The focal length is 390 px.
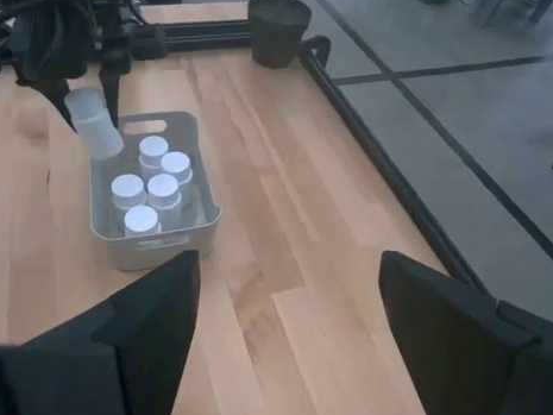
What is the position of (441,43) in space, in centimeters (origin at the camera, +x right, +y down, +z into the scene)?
(120.2, -119.6, 285.5)

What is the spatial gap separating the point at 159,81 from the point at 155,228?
0.375 metres

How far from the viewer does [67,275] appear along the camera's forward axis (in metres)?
0.435

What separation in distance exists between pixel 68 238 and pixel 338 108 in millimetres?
493

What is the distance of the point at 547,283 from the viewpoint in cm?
163.7

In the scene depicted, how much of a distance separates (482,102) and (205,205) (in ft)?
8.029

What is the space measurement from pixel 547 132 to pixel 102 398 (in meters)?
2.831

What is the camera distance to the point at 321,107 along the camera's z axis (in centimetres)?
70.8

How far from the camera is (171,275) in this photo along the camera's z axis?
8.5cm

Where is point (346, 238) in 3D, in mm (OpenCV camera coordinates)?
(95, 42, 535)

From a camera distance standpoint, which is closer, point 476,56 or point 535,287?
point 535,287

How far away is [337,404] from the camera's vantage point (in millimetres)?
402

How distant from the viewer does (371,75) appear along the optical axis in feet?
8.021

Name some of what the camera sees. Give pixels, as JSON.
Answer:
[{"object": "pale blue-grey basket", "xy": [190, 226]}]

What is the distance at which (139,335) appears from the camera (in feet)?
0.208

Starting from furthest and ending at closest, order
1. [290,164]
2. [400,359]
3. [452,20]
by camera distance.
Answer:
[452,20] > [290,164] > [400,359]

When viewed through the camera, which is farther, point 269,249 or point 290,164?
point 290,164

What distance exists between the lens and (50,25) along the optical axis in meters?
0.295
